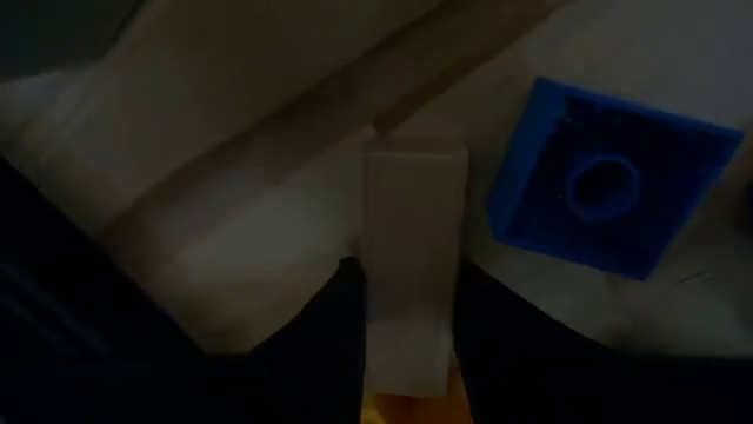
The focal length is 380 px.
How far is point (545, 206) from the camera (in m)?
0.07
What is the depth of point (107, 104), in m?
0.10
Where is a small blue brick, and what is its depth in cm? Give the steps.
Pixel: (613, 165)
Edge pixels: (589, 264), (633, 103)
Size in the image = √((633 - 589)² + (264 - 103)²) = 167 px
Real size ≈ 3.2 cm
Depth = focal length · real size / size in the image = 380 · 3.2 / 167 = 7.3 cm
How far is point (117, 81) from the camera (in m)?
0.10
